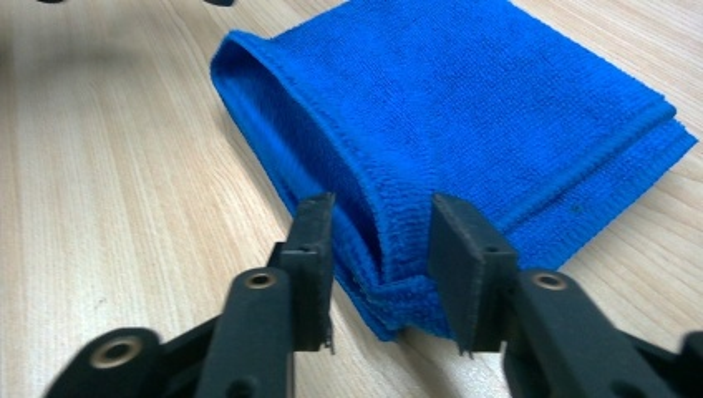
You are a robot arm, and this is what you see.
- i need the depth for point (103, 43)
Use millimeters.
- Estimated at 240 millimeters.
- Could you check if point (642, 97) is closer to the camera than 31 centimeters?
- yep
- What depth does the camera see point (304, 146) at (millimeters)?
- I'd say 135 millimeters.
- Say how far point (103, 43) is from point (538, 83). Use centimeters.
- Around 26.6 centimeters, point to point.
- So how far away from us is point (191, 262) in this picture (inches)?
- Its depth is about 5.6 inches.
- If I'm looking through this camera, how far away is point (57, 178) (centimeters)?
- I'd estimate 17.4 centimeters.
